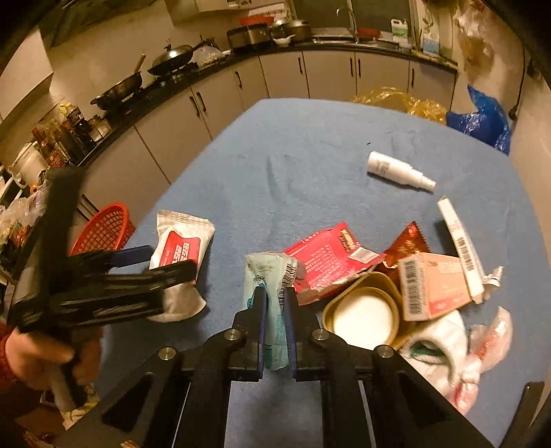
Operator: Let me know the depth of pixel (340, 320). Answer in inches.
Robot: About 6 inches from the camera.
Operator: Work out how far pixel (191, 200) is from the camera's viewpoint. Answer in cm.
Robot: Around 30 centimetres.
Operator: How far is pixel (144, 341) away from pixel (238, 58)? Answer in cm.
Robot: Just about 157 centimetres.
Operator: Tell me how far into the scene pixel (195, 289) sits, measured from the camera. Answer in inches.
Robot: 8 inches or so.
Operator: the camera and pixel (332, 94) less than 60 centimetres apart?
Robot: No
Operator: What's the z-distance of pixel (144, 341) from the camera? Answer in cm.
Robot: 19 centimetres.
